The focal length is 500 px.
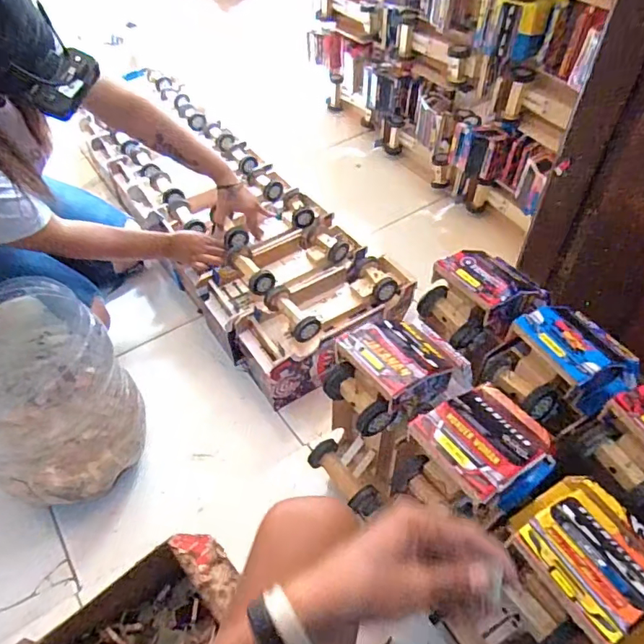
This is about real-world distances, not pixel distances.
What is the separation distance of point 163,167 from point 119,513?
798mm

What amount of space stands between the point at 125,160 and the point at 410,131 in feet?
2.426

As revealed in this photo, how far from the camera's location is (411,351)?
1.905 feet

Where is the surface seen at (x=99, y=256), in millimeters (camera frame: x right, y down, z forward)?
(-451, -132, 1019)

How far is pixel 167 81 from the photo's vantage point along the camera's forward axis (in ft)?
4.847

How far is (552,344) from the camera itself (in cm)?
56.6

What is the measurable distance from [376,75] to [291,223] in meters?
0.508

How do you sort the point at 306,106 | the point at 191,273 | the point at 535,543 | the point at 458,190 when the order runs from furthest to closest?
the point at 306,106 → the point at 458,190 → the point at 191,273 → the point at 535,543

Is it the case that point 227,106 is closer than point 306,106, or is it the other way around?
point 227,106

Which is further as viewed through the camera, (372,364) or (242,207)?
(242,207)

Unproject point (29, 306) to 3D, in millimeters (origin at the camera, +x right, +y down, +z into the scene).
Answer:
(-452, -24, 780)

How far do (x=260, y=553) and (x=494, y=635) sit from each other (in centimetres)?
33.1

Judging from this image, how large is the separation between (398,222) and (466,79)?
0.359 m

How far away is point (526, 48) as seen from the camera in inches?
37.99

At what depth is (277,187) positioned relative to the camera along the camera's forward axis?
114.2cm

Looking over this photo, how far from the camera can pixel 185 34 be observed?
2.189 metres

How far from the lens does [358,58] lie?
1.445 metres

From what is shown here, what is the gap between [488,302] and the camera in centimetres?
61.4

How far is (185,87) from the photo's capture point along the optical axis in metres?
1.522

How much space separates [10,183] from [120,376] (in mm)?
342

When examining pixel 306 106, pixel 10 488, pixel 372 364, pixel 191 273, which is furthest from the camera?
pixel 306 106

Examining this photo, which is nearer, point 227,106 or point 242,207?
point 242,207

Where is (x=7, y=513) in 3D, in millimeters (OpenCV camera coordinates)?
(-509, 310, 816)
